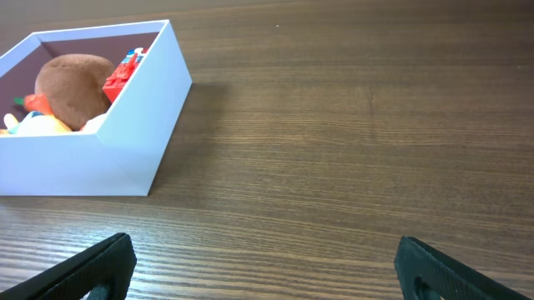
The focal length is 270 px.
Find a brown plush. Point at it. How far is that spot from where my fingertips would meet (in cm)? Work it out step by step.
Where the fingertips would meet: pixel (264, 248), depth: about 9.5 cm
Brown plush: pixel (73, 75), depth: about 28.3 cm
Ahead = object depth - fingertip depth = 28.3 - 9.5 = 18.8 cm
Right of the fingertips: about -20.2 cm
Down from the fingertips: about -11.3 cm
Distance = sqrt(ahead^2 + right^2 + down^2) = sqrt(18.8^2 + (-20.2)^2 + (-11.3)^2) = 29.8 cm
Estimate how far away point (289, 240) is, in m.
0.222
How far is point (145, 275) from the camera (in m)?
0.216
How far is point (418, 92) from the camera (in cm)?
32.3
